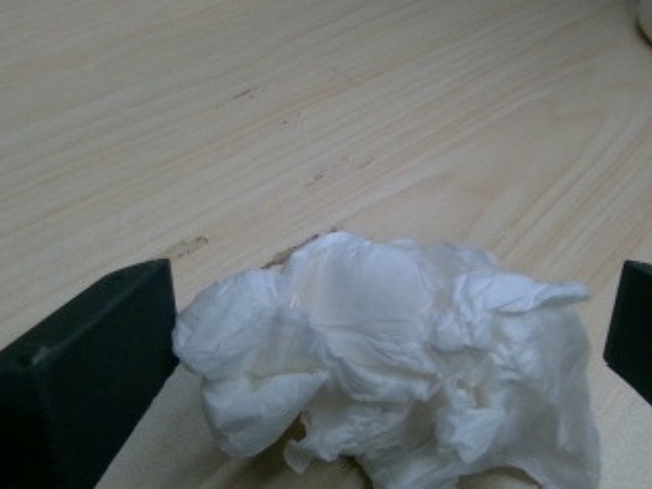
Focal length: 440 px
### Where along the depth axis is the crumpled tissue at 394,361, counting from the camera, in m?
Somewhere near 0.083 m.

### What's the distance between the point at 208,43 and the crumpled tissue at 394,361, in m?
About 0.195 m apart.

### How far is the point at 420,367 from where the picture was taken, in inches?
Looks like 3.2 in.

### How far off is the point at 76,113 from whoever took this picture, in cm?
Approximately 18.9 cm.

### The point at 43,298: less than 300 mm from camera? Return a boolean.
True

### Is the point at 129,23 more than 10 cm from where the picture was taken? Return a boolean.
True

